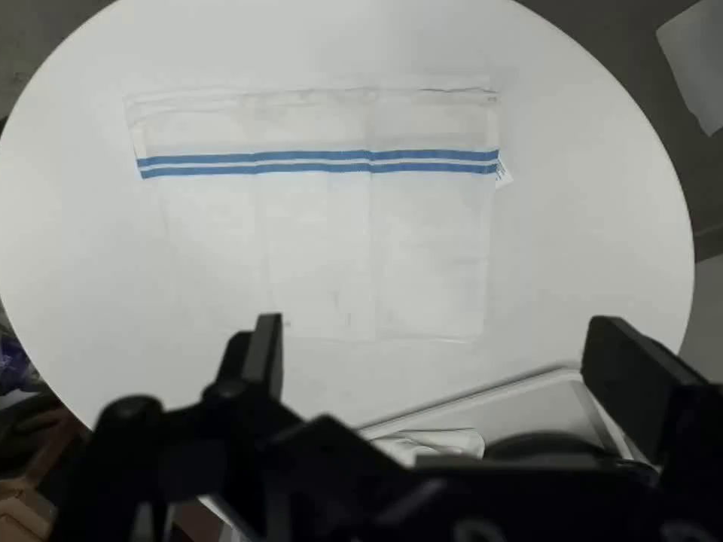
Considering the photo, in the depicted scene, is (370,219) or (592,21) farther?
(592,21)

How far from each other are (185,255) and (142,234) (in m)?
0.059

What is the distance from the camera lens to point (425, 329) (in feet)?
2.390

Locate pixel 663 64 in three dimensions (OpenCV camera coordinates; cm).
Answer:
(69.2, -47.6, 132.0)

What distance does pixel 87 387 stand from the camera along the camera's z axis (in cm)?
85.4

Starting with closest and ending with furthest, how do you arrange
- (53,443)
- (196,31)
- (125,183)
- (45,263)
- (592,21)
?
(196,31) → (125,183) → (45,263) → (53,443) → (592,21)

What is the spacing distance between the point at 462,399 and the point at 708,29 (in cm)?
95.8

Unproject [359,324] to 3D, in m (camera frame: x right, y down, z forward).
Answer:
(-0.003, 0.070, 0.730)

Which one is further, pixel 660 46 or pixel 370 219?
pixel 660 46

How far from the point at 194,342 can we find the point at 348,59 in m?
0.447

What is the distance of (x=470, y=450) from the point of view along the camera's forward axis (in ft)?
2.697

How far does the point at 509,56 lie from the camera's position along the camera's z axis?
54.0cm

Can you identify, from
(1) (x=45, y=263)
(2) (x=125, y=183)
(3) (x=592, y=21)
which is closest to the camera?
(2) (x=125, y=183)

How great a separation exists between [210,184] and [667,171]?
1.609ft

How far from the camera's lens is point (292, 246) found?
2.201ft

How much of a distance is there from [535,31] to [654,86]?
1000 mm

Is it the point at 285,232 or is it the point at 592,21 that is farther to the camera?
the point at 592,21

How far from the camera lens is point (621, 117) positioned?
0.562 metres

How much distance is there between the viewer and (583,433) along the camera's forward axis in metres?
0.804

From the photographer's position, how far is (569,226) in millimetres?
632

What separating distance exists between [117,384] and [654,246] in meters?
0.765

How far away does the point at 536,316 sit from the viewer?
0.705 metres

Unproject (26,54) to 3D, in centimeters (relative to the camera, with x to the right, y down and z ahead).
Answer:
(-83.3, -53.9, 132.9)
